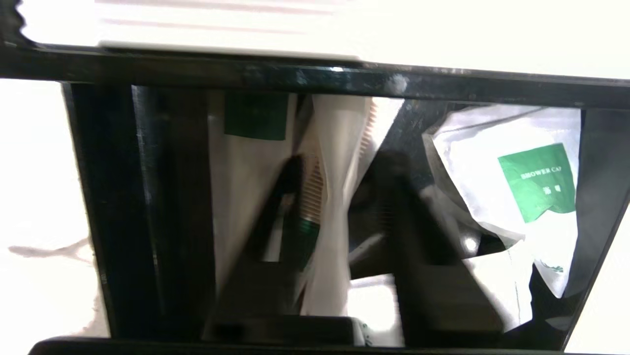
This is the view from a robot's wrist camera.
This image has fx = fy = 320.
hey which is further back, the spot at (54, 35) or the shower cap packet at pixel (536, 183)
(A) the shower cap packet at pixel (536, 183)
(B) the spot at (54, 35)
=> (A)
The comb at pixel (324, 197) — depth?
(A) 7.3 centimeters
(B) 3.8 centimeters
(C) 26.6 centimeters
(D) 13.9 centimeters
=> (D)
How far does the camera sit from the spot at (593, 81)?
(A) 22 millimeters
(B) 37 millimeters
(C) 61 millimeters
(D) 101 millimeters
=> (D)
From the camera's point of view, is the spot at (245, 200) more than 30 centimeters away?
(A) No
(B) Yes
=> (A)
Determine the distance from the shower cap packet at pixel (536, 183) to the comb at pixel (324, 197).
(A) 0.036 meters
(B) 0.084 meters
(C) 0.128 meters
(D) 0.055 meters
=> (B)
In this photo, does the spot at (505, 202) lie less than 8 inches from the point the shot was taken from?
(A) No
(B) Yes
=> (B)
